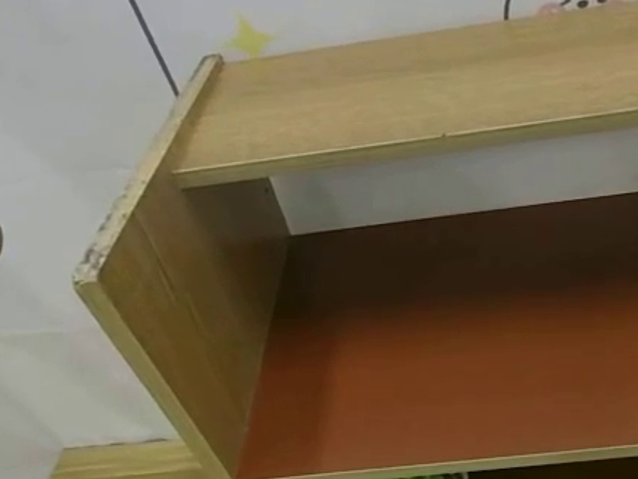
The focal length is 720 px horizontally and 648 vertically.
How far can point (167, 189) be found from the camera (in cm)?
38.9

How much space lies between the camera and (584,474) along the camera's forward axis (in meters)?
0.555

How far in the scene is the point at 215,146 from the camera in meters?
0.409

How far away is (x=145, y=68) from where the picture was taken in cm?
53.2

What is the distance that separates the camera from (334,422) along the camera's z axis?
1.347 feet
